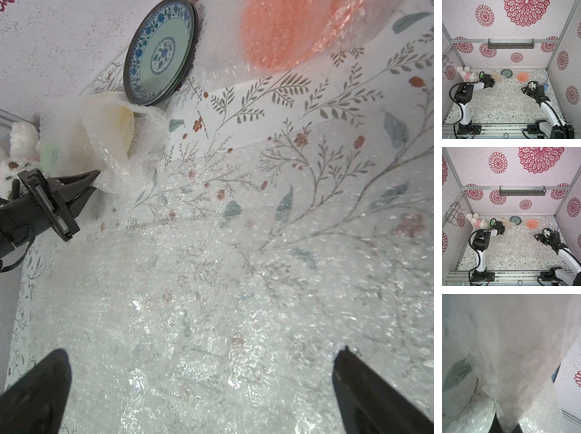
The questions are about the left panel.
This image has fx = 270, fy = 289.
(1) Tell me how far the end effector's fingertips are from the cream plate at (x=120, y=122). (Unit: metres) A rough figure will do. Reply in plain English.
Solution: Roughly 0.35 m.
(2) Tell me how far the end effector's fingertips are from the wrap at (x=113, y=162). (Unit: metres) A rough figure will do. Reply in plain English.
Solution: Roughly 0.33 m.
